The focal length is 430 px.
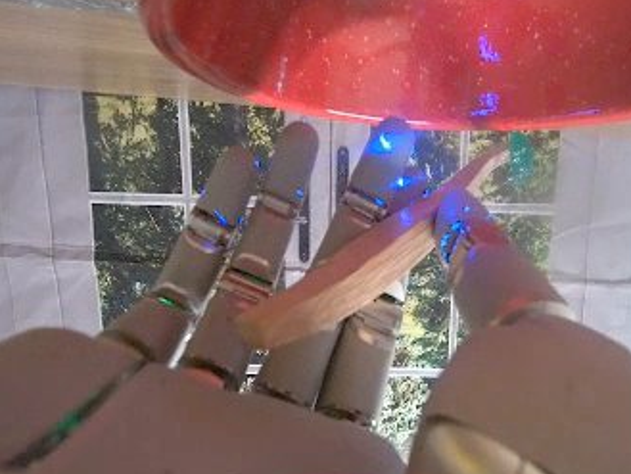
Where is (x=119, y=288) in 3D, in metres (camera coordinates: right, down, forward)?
(-0.241, 0.062, 0.545)

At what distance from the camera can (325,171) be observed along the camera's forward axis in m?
0.520

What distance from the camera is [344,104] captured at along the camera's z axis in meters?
0.191

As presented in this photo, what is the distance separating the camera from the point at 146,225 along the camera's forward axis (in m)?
0.538

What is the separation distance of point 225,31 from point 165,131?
0.412 metres

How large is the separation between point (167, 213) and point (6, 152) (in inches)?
7.56

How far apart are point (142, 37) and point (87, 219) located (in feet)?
0.981

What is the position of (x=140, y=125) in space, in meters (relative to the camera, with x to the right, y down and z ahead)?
(-0.200, -0.115, 0.528)

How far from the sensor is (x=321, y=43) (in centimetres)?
17.7

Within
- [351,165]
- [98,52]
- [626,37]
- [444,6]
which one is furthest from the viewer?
[351,165]

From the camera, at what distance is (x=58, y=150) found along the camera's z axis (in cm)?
53.5

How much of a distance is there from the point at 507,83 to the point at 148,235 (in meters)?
0.458

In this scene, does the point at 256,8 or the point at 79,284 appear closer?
the point at 256,8

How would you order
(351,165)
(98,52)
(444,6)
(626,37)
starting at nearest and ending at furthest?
(626,37) → (444,6) → (98,52) → (351,165)

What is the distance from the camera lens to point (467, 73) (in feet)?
0.611

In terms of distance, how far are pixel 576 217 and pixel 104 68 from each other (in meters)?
0.528

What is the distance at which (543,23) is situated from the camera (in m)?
0.167

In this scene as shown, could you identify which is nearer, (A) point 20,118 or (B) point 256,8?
(B) point 256,8

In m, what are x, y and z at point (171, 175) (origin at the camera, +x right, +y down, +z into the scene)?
(-0.168, -0.064, 0.532)

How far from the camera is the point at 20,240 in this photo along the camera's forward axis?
0.546m

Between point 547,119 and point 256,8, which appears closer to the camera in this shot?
point 256,8

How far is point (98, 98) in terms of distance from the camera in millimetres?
528

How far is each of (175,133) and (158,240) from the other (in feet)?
0.391
